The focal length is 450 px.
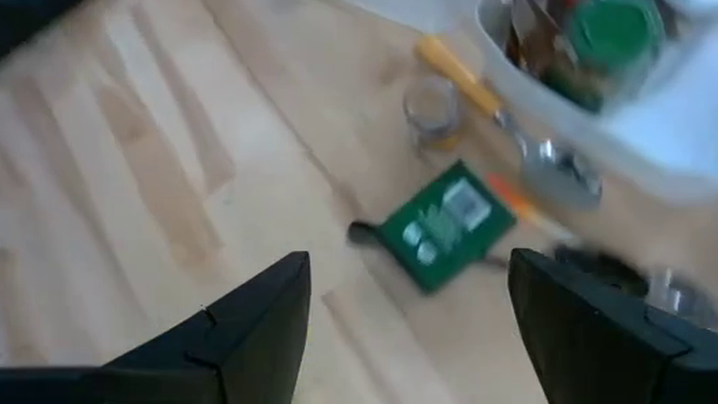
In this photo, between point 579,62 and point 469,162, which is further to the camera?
point 469,162

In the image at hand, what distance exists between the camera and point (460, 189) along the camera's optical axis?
0.30 meters

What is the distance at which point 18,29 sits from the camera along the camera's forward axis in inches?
18.70

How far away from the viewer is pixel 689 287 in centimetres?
26.5

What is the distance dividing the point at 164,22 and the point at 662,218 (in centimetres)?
47.0

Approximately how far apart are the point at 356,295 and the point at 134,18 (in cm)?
36.6

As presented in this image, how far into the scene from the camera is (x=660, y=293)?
268mm

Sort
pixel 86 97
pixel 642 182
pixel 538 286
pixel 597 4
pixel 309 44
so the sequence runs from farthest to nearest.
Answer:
pixel 86 97, pixel 309 44, pixel 642 182, pixel 597 4, pixel 538 286

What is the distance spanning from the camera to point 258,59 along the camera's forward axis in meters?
0.41

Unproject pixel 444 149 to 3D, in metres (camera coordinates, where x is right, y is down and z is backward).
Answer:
(0.066, -0.040, -0.343)

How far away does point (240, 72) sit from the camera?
16.25 inches

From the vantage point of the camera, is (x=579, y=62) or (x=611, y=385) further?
(x=579, y=62)

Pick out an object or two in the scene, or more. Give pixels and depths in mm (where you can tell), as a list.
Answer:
- small glass jar (430,102)
- green packet (441,230): 299 mm
- orange-handled utensil (466,87)

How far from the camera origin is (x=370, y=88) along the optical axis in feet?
1.24

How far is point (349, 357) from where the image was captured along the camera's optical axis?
324 mm

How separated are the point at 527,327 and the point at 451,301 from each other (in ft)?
0.71

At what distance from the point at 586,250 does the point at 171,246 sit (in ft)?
1.05

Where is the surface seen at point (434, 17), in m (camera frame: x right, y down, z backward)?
(0.065, -0.158, -0.379)
